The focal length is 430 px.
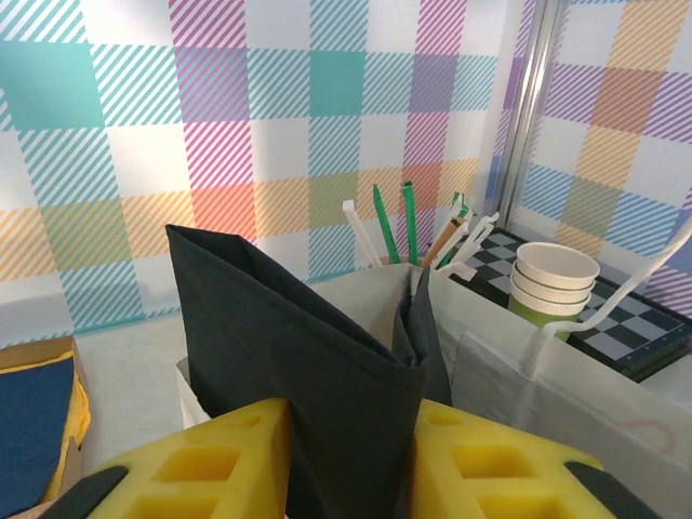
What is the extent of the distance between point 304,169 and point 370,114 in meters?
0.14

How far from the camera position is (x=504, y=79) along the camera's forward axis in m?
0.76

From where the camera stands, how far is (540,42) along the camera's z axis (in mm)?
726

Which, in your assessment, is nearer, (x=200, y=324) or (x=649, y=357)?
(x=200, y=324)

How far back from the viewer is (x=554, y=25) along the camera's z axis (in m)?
0.71

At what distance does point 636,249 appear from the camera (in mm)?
676

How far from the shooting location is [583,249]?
75.5 centimetres

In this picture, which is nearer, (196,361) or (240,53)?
(196,361)

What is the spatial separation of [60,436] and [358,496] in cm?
40.4

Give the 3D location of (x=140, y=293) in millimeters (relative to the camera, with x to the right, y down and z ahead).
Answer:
(-283, 46, 599)

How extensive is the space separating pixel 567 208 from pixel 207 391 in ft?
2.62

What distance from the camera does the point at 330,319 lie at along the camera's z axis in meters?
0.09

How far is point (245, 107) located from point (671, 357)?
2.112 feet

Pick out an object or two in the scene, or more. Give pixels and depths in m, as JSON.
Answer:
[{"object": "folded dark napkin", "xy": [292, 357], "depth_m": 0.084}]

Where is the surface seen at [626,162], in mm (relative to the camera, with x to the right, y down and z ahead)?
(454, -155, 666)

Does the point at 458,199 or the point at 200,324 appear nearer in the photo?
the point at 200,324

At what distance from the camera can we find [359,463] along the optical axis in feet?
0.26

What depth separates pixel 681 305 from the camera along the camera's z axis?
0.63 meters
